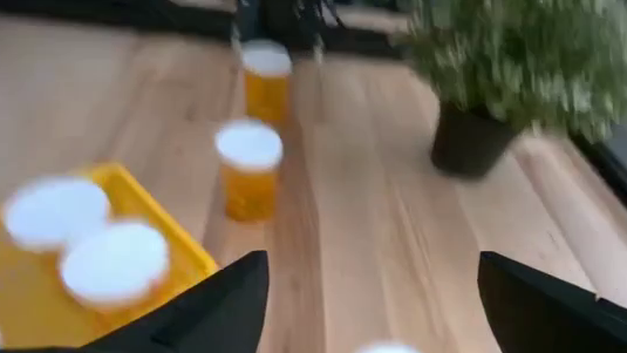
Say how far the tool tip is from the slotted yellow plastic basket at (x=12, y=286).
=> 9.6 inches.
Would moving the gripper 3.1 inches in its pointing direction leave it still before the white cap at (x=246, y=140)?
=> Yes.
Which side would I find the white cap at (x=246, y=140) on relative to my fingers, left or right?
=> Left.
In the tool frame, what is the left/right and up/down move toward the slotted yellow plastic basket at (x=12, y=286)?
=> Left by 8.3 inches and down by 2.9 inches.
